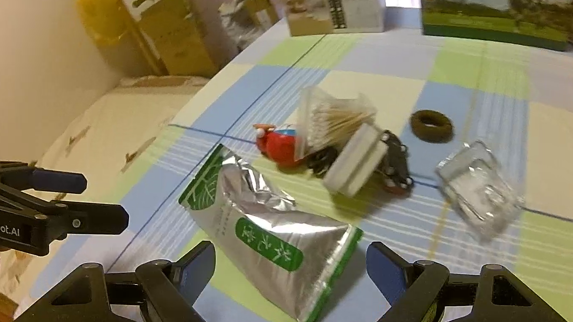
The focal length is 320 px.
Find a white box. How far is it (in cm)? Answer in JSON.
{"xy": [357, 159], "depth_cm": 24.7}
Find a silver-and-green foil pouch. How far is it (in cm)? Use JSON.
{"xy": [275, 234], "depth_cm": 23.8}
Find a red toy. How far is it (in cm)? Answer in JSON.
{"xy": [281, 145], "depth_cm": 31.9}
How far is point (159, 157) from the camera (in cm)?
42.2
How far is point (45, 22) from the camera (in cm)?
107.7
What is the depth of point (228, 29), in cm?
108.6
